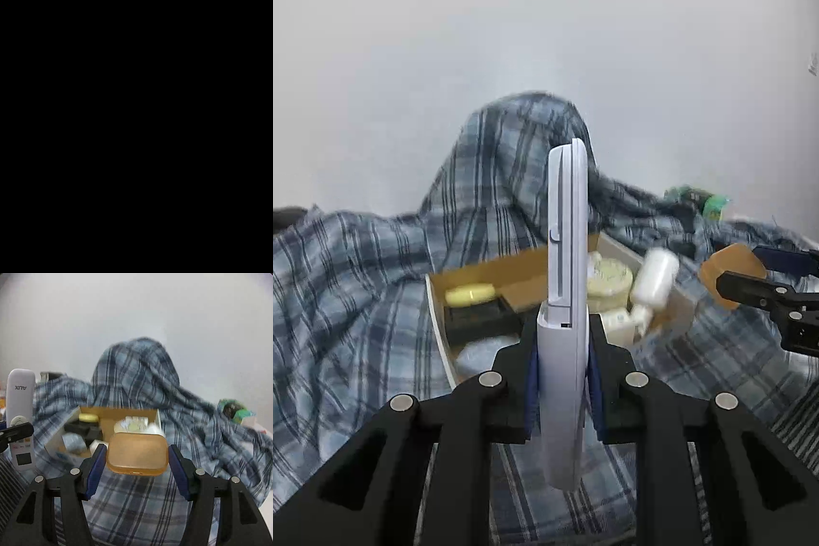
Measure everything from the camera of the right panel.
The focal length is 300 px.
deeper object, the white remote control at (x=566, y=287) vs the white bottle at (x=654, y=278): the white bottle
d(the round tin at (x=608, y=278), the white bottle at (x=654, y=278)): 1.9 inches
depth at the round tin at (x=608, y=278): 11.8 inches
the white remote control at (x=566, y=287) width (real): 0.7 inches
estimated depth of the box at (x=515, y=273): 14.3 inches
